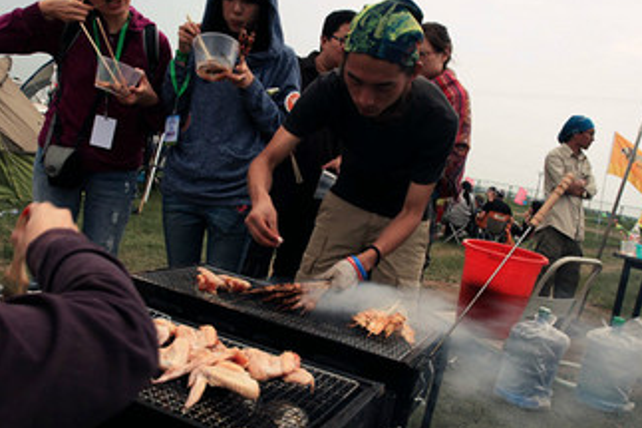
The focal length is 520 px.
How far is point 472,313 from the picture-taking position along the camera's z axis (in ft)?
15.6

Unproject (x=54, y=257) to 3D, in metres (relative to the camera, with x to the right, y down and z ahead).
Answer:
(-0.56, 0.09, 1.06)

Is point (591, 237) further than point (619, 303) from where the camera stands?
Yes

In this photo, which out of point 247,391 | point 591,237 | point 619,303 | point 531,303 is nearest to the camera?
point 247,391

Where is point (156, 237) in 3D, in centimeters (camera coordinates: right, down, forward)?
(-294, 44, 904)

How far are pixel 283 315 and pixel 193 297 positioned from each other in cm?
43

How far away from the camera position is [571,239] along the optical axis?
22.7 feet

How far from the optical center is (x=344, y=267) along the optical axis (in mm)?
2902

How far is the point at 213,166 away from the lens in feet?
11.3

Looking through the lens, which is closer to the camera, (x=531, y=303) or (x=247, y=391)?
(x=247, y=391)

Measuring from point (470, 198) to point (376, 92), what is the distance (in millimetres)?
16202

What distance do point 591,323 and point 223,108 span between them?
7236 mm

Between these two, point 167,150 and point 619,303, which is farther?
point 619,303

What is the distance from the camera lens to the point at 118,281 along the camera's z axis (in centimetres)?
101

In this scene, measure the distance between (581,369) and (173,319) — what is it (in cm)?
455

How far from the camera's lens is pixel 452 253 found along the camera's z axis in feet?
45.8

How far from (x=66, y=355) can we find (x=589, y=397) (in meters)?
5.62

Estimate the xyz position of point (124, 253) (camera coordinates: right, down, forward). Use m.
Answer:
(-2.95, 0.61, 7.59)

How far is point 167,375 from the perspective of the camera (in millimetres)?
1765

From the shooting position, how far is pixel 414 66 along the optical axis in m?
2.75

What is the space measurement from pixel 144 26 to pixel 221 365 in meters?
2.50

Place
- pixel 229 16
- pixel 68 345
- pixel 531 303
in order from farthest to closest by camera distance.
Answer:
pixel 531 303
pixel 229 16
pixel 68 345

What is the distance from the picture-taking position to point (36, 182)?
3.27 meters
